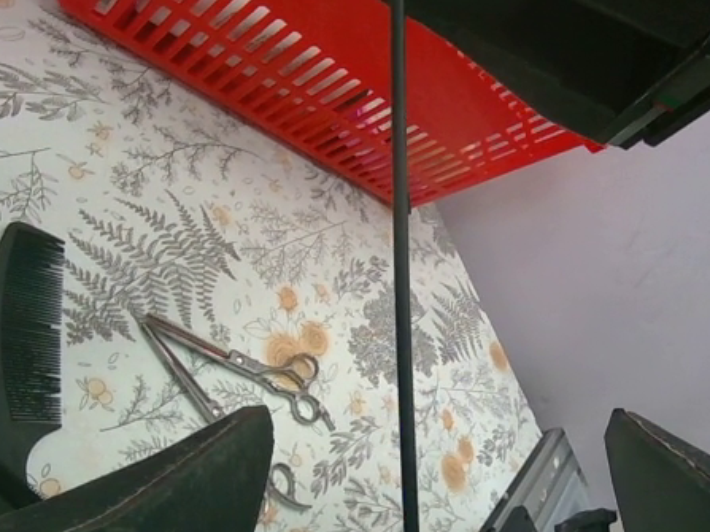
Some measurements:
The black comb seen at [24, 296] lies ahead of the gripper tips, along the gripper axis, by 5.9 inches.
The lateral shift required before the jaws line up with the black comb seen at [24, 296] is 8.8 inches left.
